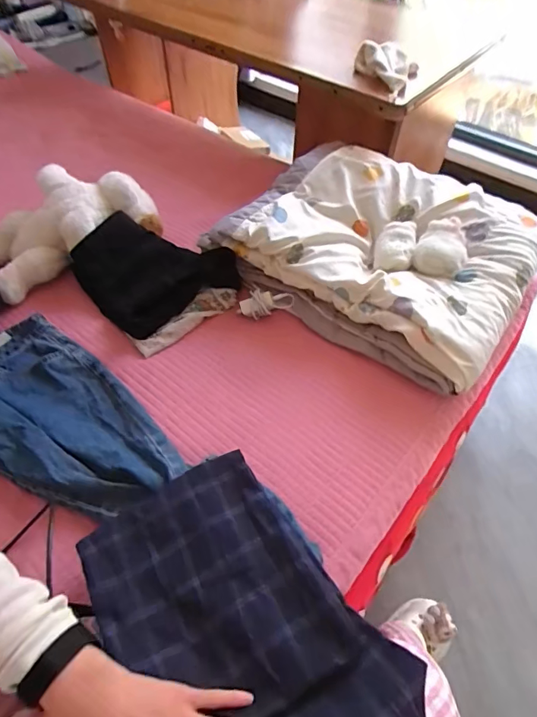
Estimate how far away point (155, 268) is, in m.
0.79
